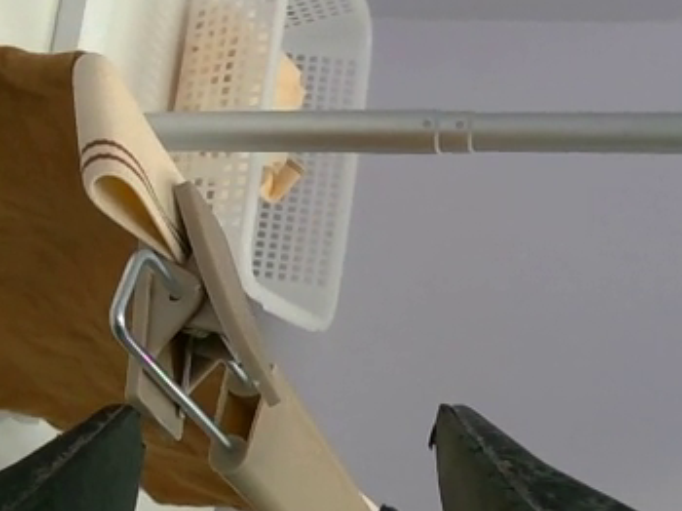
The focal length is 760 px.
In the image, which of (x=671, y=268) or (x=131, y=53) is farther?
(x=671, y=268)

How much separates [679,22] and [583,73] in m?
0.105

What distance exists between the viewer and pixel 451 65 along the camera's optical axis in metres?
0.873

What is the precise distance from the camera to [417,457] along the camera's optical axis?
2.605ft

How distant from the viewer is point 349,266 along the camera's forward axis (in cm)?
85.5

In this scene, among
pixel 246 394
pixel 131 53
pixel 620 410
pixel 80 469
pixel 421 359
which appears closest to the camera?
pixel 80 469

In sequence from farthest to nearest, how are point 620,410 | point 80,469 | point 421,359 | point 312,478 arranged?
point 421,359
point 620,410
point 312,478
point 80,469

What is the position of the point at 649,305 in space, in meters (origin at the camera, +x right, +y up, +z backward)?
(0.307, -0.050, -0.765)

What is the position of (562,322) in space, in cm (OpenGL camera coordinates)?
(22.6, -7.0, -78.4)

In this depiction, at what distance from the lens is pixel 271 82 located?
0.594 metres

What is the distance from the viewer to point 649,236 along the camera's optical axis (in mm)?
780

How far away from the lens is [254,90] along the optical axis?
59.7cm

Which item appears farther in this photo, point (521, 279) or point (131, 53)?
point (521, 279)

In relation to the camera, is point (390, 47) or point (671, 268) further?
point (390, 47)

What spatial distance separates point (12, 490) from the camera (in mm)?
95

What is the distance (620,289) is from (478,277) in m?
0.142

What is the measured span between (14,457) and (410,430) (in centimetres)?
43.9

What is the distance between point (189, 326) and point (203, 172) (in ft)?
1.512

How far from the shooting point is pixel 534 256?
80.6 centimetres

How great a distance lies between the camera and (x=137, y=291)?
0.151 metres

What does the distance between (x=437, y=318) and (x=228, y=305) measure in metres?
0.678

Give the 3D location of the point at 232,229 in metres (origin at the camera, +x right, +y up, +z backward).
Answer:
(-0.081, 0.019, -0.570)

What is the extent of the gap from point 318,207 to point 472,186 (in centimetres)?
16.9
